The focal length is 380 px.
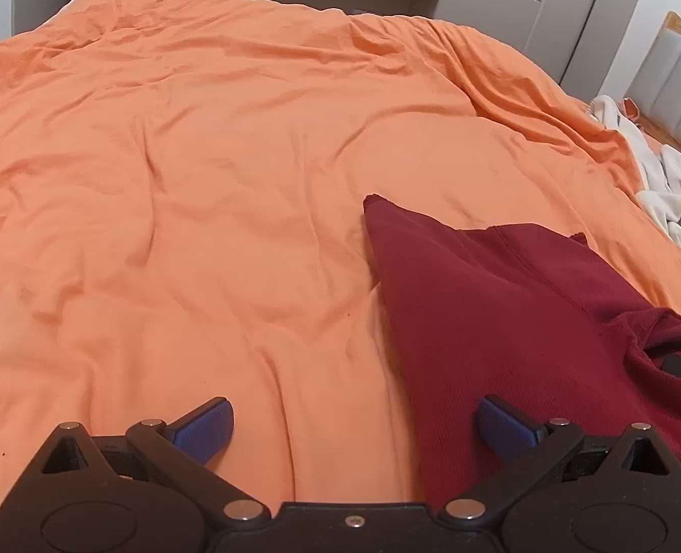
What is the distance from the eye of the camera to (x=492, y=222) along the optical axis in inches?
15.38

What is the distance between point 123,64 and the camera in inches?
23.68

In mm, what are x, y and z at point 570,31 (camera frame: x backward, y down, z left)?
(-1358, -1286, -1130)

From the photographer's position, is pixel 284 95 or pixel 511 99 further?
pixel 511 99

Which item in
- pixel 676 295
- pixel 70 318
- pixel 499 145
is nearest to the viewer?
pixel 70 318

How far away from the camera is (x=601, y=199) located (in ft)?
1.608

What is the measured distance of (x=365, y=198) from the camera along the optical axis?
1.131ft

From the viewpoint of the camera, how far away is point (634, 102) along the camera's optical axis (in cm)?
108.1

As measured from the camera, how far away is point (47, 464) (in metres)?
0.064

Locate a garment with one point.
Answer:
(518, 325)

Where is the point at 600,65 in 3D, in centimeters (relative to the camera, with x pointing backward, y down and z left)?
(-145.7, -119.8, -137.7)

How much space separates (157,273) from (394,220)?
189mm

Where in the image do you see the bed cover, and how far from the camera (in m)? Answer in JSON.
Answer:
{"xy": [199, 188], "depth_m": 0.349}

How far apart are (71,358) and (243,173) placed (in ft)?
0.900

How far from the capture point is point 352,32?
717mm

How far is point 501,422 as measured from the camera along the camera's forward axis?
117mm

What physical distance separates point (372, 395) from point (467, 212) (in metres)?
0.261

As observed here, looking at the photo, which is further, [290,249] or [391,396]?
[290,249]

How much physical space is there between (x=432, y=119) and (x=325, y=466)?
581 mm
